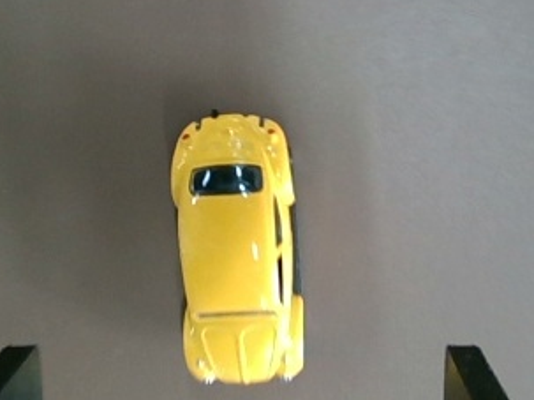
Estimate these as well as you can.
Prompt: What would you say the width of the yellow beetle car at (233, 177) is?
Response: 4.4 centimeters

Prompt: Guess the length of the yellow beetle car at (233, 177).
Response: 10.1 centimeters

